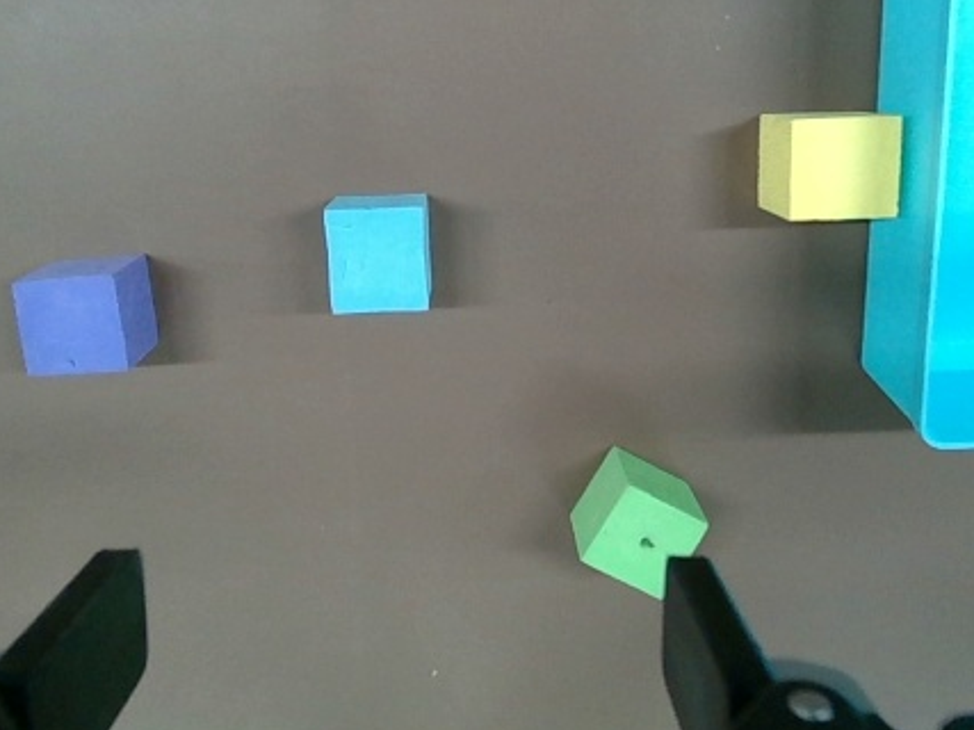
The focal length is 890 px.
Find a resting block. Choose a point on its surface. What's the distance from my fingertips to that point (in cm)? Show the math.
Where the fingertips would meet: pixel (412, 575), depth ≈ 16.4 cm
Resting block: pixel (635, 518), depth ≈ 55.4 cm
Ahead = object depth − fingertip depth = 55.4 − 16.4 = 39.0 cm
Right of the fingertips ≈ 11.4 cm
Down from the fingertips ≈ 10.6 cm
Distance = √(ahead² + right² + down²) = √(39.0² + 11.4² + 10.6²) = 42.0 cm
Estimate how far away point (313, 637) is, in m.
0.636
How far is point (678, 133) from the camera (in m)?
0.563
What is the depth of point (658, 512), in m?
0.552
